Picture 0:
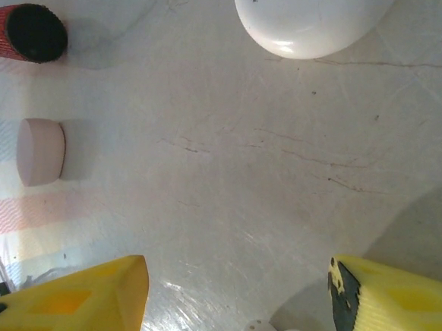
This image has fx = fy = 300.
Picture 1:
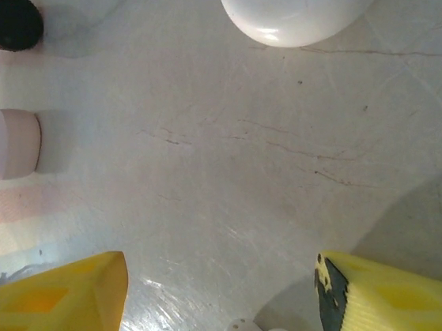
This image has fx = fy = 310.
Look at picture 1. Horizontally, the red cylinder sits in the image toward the left.
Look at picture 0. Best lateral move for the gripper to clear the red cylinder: right.
